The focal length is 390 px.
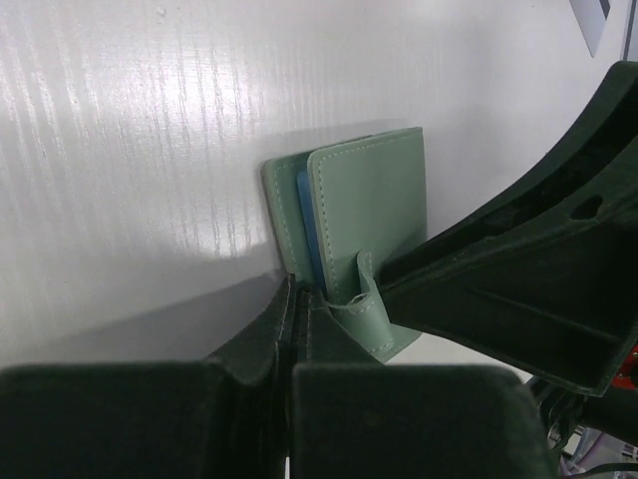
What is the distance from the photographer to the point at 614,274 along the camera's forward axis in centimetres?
12.1

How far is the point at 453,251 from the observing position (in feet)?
0.526

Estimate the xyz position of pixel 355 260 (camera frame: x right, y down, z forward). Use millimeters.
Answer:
(13, 6, 153)

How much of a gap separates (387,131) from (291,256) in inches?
2.97

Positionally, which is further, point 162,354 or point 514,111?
point 514,111

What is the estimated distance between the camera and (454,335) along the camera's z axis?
14.9 centimetres

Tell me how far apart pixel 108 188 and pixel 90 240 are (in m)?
0.016

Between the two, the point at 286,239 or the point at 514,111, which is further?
the point at 514,111

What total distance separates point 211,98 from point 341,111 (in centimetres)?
5.6

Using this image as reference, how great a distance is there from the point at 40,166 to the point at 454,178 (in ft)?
0.618

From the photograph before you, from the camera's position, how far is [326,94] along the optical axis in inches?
6.01

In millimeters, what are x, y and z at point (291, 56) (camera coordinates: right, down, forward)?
(-11, -68, 140)

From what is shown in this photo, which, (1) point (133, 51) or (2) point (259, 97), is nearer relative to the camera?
(1) point (133, 51)

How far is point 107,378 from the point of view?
3.3 centimetres

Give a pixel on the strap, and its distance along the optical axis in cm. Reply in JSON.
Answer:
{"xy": [371, 314], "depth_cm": 14.2}

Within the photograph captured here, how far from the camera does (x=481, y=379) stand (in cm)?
3.3

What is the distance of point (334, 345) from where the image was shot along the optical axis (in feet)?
0.283

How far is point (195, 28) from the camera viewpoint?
4.63 inches
